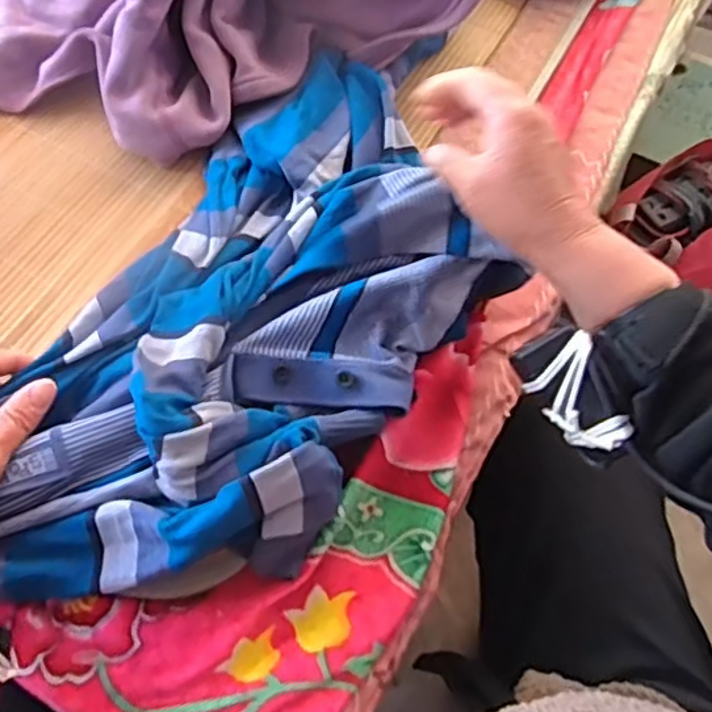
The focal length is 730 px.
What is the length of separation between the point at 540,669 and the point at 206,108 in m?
0.441

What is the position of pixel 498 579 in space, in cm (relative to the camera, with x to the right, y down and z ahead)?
(10.4, 16.1, 57.7)

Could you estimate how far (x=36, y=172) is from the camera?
53.7 cm

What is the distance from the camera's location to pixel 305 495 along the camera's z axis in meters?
0.393

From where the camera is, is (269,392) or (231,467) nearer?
(231,467)

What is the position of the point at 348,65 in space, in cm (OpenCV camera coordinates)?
(-0.5, -22.9, 55.0)

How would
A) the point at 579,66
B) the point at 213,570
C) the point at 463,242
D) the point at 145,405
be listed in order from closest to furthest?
the point at 145,405 → the point at 213,570 → the point at 463,242 → the point at 579,66

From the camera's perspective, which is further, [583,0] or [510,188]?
[583,0]

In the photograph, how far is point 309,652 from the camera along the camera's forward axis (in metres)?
0.398

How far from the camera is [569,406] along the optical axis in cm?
38.2

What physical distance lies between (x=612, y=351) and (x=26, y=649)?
347 mm

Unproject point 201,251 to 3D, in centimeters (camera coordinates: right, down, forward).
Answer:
(-10.1, -6.9, 47.1)

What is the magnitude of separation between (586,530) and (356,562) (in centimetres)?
19.3

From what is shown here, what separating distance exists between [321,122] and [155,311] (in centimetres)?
19.3

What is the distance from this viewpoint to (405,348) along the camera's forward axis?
46.8 centimetres

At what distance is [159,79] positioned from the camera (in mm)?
521

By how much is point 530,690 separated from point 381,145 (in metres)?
0.367

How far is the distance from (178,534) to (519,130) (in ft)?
0.889

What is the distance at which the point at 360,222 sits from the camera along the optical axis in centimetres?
45.0

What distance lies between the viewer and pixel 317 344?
1.468ft

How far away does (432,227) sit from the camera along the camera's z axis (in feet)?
1.527

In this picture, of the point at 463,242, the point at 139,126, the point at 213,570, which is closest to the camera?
the point at 213,570

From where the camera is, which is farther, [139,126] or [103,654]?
[139,126]
